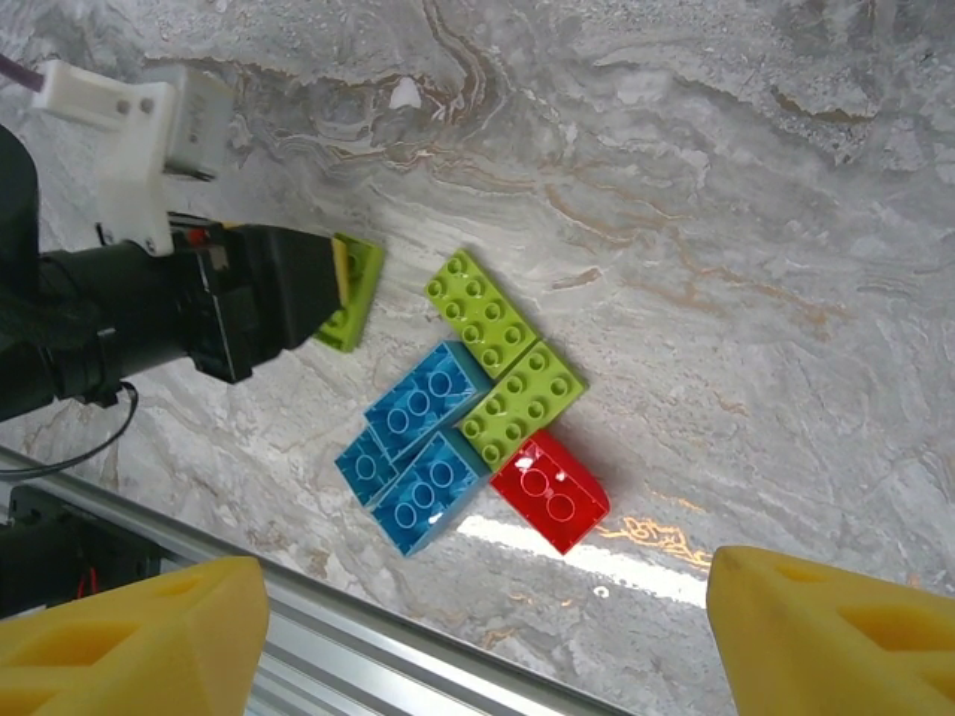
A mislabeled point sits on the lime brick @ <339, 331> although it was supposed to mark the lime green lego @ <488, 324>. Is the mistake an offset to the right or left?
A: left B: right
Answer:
A
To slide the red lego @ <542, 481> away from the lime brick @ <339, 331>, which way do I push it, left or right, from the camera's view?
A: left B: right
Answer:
B
